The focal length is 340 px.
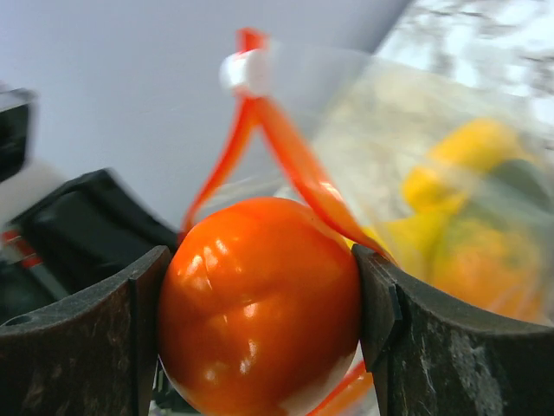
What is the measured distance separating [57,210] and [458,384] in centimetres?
17.7

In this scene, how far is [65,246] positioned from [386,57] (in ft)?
1.477

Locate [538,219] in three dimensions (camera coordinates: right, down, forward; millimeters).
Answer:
(186, 7, 241)

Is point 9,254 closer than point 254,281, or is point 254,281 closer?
point 254,281

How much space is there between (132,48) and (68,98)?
11.6 centimetres

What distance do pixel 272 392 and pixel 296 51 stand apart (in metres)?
0.485

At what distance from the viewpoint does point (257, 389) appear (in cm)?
10.3

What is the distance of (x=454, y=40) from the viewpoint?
0.378 meters

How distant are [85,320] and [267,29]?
47.7cm

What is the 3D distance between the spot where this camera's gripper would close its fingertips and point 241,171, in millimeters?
477

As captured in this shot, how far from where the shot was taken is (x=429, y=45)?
407 mm

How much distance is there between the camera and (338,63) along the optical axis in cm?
51.6

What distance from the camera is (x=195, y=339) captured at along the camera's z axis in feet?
0.355

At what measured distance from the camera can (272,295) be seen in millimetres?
107

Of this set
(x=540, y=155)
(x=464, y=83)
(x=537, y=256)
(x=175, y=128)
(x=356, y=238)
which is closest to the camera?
(x=356, y=238)

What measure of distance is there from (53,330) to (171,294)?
51 mm

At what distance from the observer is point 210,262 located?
11.2 cm

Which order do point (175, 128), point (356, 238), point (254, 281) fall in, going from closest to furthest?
point (254, 281) → point (356, 238) → point (175, 128)

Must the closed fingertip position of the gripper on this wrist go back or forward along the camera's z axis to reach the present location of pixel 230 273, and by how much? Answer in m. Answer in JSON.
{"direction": "back", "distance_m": 0.040}

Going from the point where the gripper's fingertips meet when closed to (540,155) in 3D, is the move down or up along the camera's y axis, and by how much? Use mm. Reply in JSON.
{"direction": "up", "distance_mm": 63}

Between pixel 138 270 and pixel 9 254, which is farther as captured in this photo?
pixel 9 254

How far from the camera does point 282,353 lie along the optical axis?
104 mm

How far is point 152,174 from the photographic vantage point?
0.578 m

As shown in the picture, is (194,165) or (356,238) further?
(194,165)

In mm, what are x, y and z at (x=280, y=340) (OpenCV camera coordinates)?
(1, 40, 104)

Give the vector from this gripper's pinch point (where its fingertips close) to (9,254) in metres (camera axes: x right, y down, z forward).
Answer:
(-0.119, 0.003, 0.008)

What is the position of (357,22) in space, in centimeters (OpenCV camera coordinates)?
(11.4, -26.8, 48.6)
